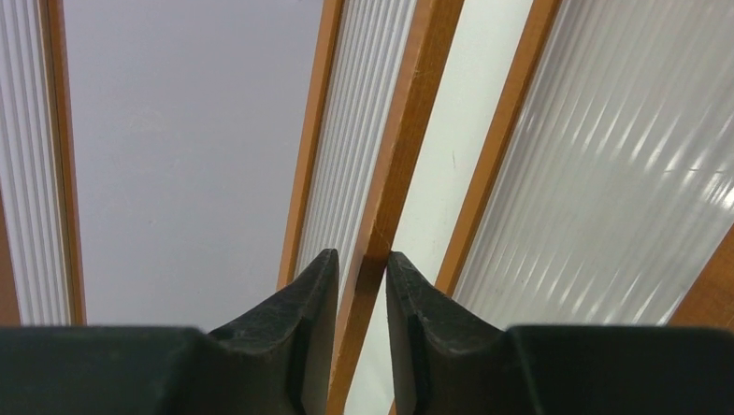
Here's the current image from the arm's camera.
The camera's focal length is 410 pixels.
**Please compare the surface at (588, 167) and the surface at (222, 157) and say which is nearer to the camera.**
the surface at (588, 167)

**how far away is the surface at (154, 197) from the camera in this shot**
20.8 inches

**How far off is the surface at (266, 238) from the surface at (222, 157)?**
5.1 inches

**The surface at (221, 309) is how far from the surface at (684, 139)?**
22.2 inches

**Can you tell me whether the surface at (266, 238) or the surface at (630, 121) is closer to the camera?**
the surface at (630, 121)

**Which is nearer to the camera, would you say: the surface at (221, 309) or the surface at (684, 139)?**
the surface at (684, 139)

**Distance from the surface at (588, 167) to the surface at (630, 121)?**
1.3 inches

